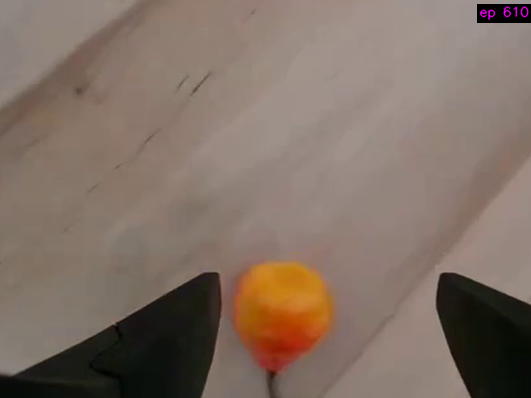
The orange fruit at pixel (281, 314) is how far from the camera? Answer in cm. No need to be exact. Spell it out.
twelve centimetres
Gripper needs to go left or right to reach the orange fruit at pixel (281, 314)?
left
